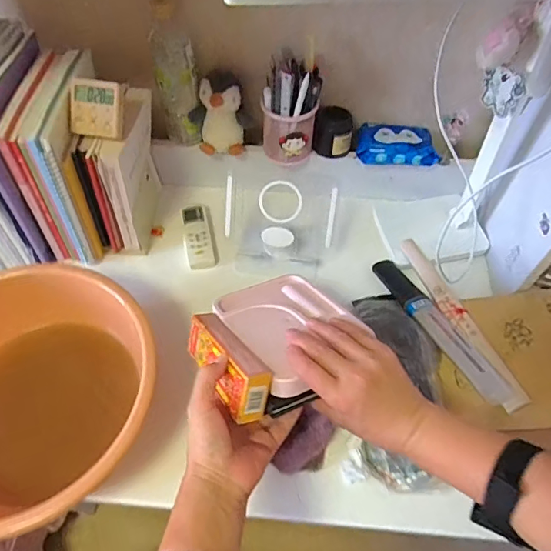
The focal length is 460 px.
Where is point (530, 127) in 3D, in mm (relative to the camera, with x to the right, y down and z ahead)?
(350, -203, 635)

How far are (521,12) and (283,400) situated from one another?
47.9cm

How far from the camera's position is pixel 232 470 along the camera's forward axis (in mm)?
401

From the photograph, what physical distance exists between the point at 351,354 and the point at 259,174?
17.15 inches

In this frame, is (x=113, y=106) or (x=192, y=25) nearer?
(x=113, y=106)

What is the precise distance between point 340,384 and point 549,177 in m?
0.40

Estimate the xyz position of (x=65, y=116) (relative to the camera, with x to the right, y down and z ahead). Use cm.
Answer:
(-26.4, -20.0, 58.3)

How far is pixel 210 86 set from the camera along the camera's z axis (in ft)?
2.23

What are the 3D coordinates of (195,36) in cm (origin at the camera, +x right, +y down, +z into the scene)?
(-11.6, -34.9, 67.7)

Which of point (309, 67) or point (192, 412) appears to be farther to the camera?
point (309, 67)

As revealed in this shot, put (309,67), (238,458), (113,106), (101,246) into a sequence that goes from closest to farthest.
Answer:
(238,458) → (113,106) → (309,67) → (101,246)

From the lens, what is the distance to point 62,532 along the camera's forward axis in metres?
1.16

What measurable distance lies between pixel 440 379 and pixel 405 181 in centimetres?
35.0

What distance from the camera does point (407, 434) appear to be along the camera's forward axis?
407mm

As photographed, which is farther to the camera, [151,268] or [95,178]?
[151,268]

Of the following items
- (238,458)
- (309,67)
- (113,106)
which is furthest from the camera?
(309,67)

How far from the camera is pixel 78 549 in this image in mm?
1174

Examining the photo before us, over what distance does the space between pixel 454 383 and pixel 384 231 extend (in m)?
0.28

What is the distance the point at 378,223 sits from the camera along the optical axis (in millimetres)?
784

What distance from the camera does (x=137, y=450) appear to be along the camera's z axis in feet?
2.35

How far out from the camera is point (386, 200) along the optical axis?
31.62 inches

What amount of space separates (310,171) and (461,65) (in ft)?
0.87

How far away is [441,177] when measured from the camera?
0.76 m
